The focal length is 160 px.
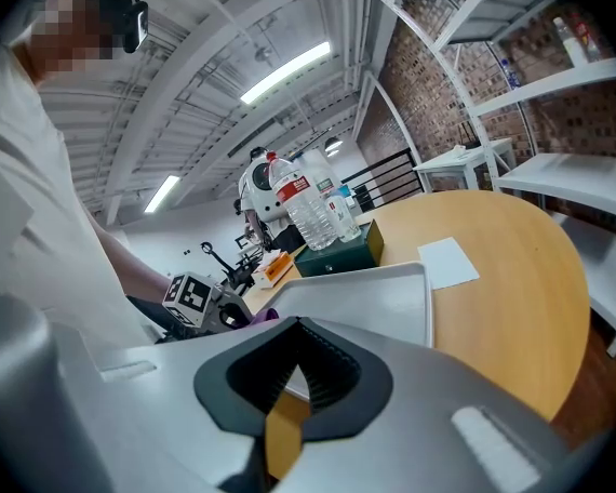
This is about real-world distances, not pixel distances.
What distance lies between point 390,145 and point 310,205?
152.11 inches

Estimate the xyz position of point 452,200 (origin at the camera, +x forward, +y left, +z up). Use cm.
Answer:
(45.4, -50.5, 15.4)

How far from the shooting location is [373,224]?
431mm

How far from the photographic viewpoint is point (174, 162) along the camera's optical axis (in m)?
2.428

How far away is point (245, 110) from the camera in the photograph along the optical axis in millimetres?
2282

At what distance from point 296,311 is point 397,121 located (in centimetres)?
344.1

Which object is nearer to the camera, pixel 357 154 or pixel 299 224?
pixel 299 224

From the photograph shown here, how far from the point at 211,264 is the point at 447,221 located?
4.612m

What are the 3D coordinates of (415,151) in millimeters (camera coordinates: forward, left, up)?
(2357, -1931, 1654)

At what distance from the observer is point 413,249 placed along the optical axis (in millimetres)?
364

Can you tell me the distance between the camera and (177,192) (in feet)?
10.829

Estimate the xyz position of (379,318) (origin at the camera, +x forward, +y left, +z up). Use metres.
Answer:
(0.236, -0.113, -0.113)

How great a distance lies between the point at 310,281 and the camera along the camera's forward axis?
442 millimetres

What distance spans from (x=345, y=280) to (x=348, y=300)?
0.062 metres

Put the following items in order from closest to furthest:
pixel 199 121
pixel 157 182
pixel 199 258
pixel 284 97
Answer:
pixel 199 121 → pixel 284 97 → pixel 157 182 → pixel 199 258

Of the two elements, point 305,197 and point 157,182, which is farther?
point 157,182

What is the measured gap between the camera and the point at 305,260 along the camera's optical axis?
47.9cm

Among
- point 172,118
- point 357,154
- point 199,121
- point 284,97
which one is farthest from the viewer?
point 357,154

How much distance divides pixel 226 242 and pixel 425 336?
16.329 ft

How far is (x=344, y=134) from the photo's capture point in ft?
14.597

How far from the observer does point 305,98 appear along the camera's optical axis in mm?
2605

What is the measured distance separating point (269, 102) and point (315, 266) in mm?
3248
